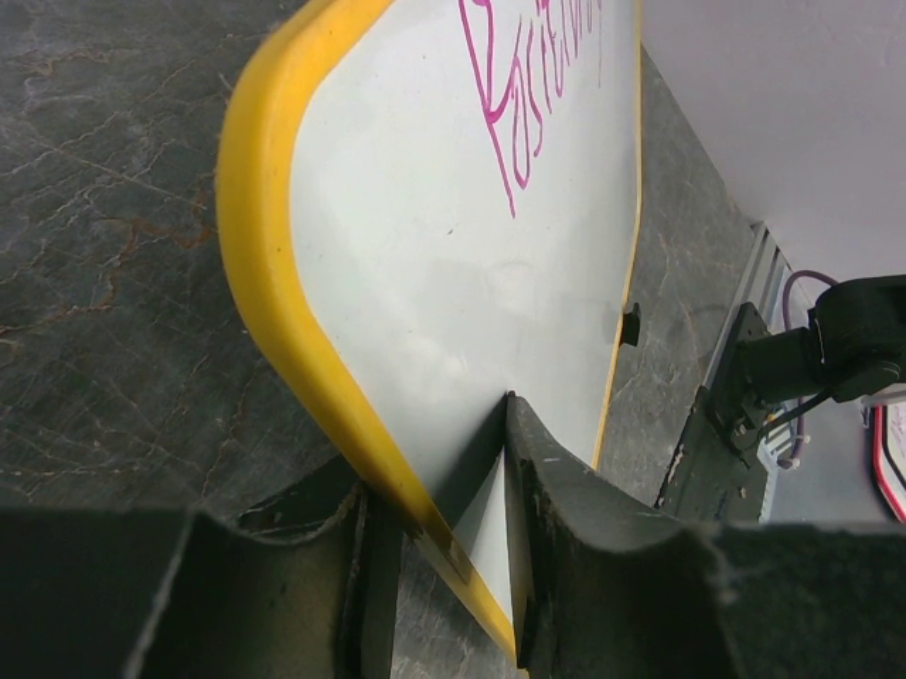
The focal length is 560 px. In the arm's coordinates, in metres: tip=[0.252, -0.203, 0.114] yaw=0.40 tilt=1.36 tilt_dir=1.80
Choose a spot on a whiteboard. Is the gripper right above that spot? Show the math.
Whiteboard: pixel (463, 161)
Spot straight below the gripper: (453, 413)
Offset right in the image: about -0.035 m
Offset up in the image: about 0.031 m
Image right, in the arm's axes = (cos(yaw), sin(yaw)) = (cos(0.40), sin(0.40)) = (0.921, 0.389)
Image up, in the arm's axes = (-sin(yaw), cos(yaw)) = (-0.389, 0.921)
Move = offset right * image right + offset up * image up = -0.035 * (0.921, 0.389) + 0.031 * (-0.389, 0.921) = (-0.044, 0.015) m
Goal = tip + move = (0.252, -0.203) + (-0.044, 0.015) = (0.208, -0.188) m
Length of the move = sqrt((-0.044)^2 + 0.015^2) = 0.046 m
Lined up (within 0.02 m)? 0.046 >= 0.02, so no
